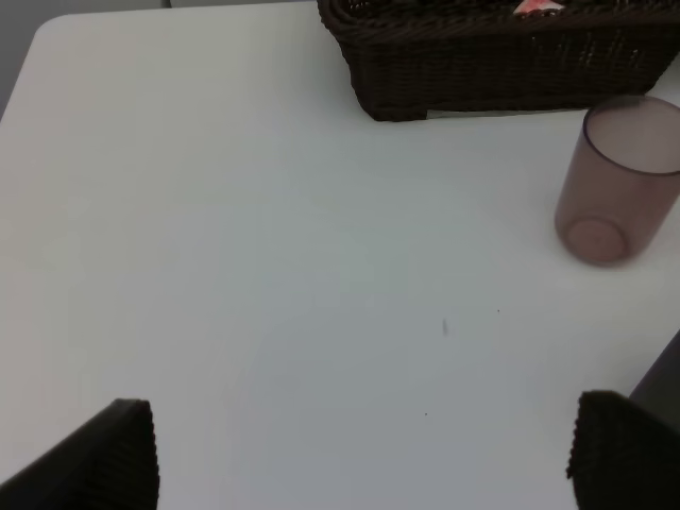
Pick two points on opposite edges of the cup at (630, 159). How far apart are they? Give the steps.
Physical size ≈ 11.7 cm
Endpoints: (597, 265), (651, 96)
Size in pixels = √((651 − 597)² + (265 − 96)²) = 177 px
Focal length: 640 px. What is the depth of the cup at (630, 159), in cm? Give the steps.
Distance from the camera = focal length × physical size ÷ size in pixels = 640 × 11.7 ÷ 177 = 42.3 cm
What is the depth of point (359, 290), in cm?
45.5
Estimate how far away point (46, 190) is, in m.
0.53
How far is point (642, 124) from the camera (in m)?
0.41
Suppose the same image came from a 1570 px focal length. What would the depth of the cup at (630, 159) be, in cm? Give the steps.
Distance from the camera = focal length × physical size ÷ size in pixels = 1570 × 11.7 ÷ 177 = 103.8 cm
